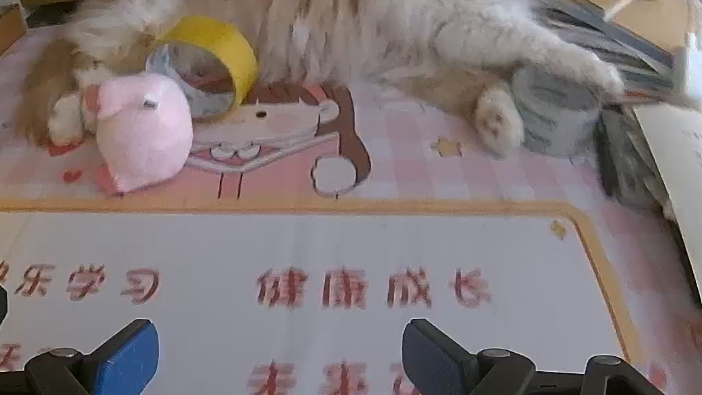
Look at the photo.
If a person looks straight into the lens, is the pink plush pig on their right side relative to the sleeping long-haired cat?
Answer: yes
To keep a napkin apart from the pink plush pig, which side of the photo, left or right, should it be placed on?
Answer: right
